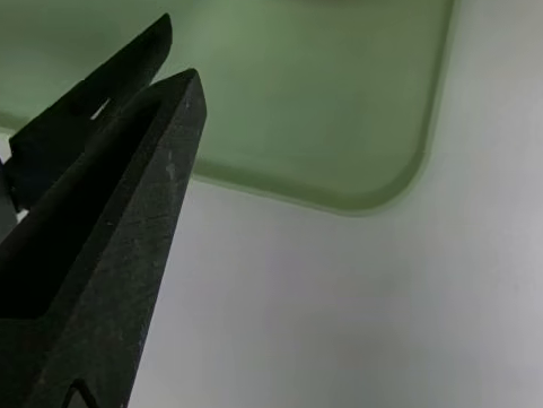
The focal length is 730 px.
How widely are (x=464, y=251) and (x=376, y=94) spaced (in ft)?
0.259

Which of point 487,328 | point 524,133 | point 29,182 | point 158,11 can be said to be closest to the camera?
point 29,182

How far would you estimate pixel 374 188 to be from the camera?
32.3cm

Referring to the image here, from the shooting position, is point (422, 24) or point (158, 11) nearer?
point (422, 24)

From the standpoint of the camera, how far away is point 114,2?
1.150 feet

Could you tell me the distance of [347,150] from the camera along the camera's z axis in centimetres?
32.4

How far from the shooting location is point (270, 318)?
0.354 metres

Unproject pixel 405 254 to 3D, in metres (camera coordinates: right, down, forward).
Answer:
(0.060, 0.023, 0.325)

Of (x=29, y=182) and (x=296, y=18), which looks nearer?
(x=29, y=182)

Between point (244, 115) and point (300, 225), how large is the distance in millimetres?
56

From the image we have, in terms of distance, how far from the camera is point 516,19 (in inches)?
11.41

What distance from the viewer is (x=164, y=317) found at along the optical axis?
1.223ft

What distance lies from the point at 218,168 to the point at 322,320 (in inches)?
3.31

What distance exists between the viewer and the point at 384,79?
0.313 m

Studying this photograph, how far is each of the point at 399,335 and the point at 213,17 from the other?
0.543ft

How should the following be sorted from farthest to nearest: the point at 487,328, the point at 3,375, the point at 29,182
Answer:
the point at 487,328 > the point at 29,182 > the point at 3,375

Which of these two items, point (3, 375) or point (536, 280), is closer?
point (3, 375)

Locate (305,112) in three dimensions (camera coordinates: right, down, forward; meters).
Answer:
(0.016, -0.041, 0.328)

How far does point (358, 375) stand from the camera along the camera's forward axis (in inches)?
13.52

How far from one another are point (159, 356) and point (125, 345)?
288mm

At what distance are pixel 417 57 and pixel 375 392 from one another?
0.154 metres

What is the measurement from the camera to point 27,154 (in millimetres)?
222

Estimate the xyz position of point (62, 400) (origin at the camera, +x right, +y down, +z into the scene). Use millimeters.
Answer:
(-20, 19, 79)
